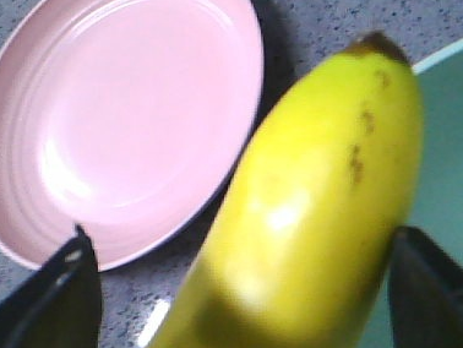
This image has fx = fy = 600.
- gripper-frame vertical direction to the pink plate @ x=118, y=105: Down.
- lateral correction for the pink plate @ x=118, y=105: Left: 6.7 centimeters.
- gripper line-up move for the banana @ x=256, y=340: Right: 0.3 centimeters, down: 0.5 centimeters.
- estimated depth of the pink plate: 36.7 centimeters.
